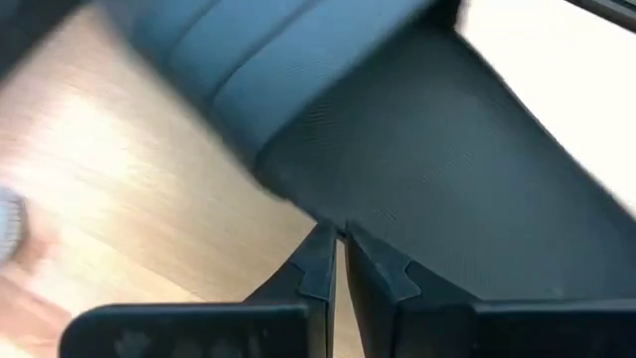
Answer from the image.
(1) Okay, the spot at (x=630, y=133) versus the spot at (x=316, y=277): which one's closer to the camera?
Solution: the spot at (x=316, y=277)
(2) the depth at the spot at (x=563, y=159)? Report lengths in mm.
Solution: 286 millimeters
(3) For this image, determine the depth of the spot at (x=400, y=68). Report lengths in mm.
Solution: 287 millimeters
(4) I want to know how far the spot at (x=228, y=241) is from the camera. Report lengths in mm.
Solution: 278 millimeters
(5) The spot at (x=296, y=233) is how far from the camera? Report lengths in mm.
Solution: 279 millimeters
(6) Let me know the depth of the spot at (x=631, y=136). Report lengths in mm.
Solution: 290 millimeters
